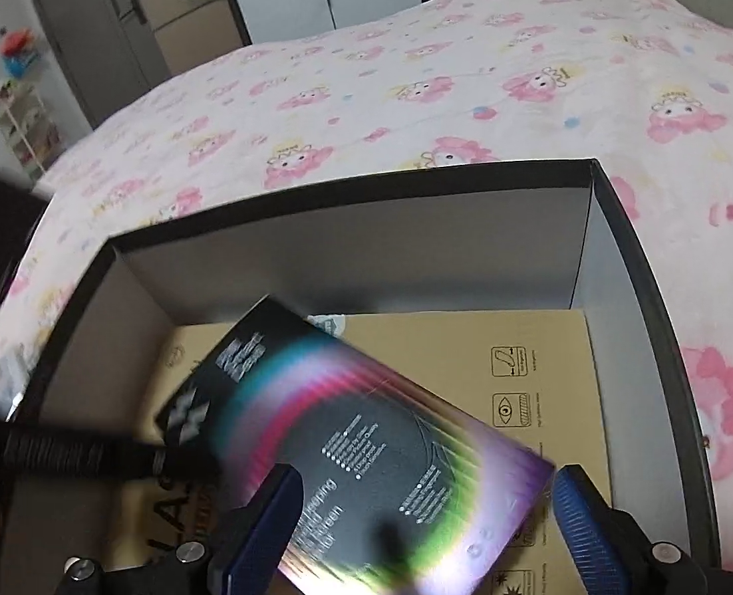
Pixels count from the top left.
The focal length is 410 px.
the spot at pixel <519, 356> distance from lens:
19.1 cm
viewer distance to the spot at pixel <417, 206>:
19.5 cm
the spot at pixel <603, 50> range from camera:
38.7 cm
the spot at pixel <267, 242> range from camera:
22.5 cm
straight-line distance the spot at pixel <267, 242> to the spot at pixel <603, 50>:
47.5 cm
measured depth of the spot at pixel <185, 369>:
25.0 cm
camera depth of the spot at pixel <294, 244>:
22.4 cm
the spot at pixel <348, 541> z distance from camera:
14.2 cm
